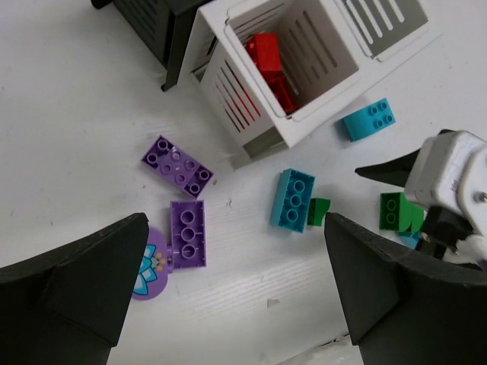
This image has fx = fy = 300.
so where's the small green slope relative to the camera? x, y, z please, in cm, axes x right, y down, z forward. (8.3, 2.8, 33.4)
